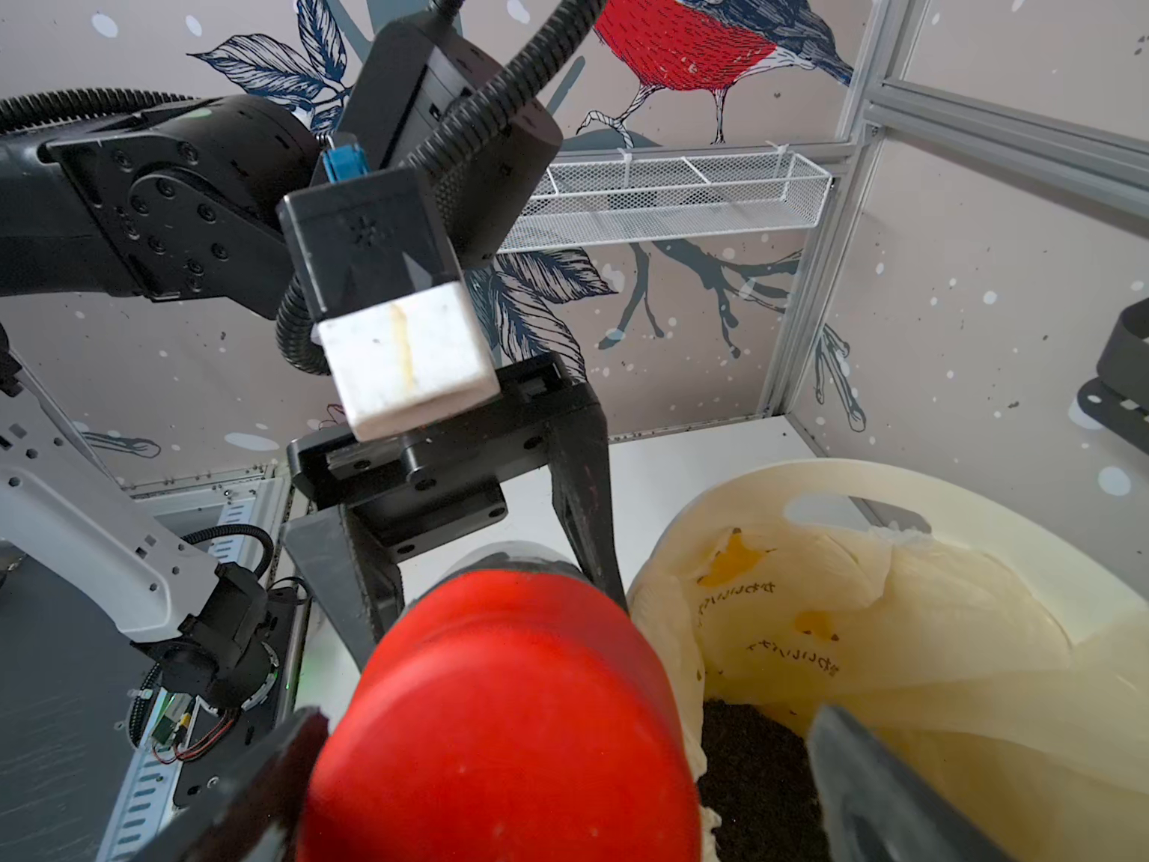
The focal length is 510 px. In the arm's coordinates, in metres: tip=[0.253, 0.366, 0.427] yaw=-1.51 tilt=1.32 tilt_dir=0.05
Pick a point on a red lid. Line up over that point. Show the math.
Red lid: pixel (504, 778)
Where the gripper would land: (567, 732)
Error right in the picture ≈ -0.010 m
Error up in the picture ≈ -0.013 m
Picture right, in the arm's axes = (cos(yaw), sin(yaw)) = (cos(-1.51), sin(-1.51)) = (0.061, -0.998)
Picture up, in the arm's axes = (-sin(yaw), cos(yaw)) = (0.998, 0.061)
Move = error right × picture right + error up × picture up = -0.010 × (0.061, -0.998) + (-0.013) × (0.998, 0.061) = (-0.014, 0.009) m
Goal = tip + move = (0.253, 0.366) + (-0.014, 0.009) = (0.239, 0.375) m
Length of the move = √((-0.014)² + 0.009²) = 0.017 m
Lined up before moving (within 0.02 m)? 0.017 < 0.02, so yes
